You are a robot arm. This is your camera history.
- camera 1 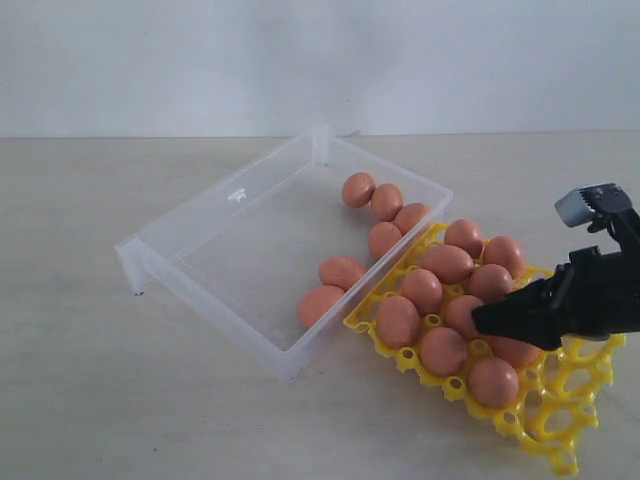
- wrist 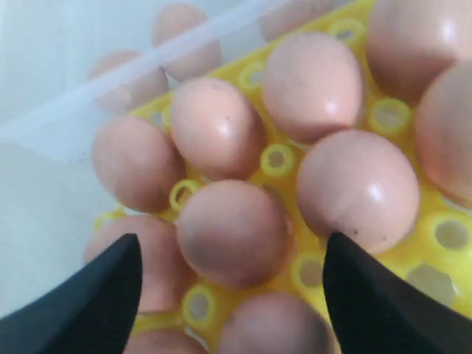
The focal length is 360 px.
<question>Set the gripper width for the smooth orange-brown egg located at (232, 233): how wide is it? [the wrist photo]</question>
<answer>Around 4.2 cm</answer>
